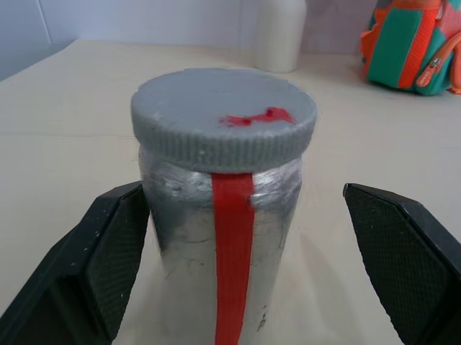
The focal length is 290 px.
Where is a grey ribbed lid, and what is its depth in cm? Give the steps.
Location: (180, 108)
Edge pixels: (132, 121), (315, 121)
Span in the image = 315 - 132 = 183 px
Physical span ≈ 4.1 cm
Distance = focal length × physical span / span in the image = 290 × 4.1 / 183 = 6.5 cm
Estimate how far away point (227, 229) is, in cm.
6.7
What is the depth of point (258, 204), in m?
0.066
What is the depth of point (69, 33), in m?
0.580
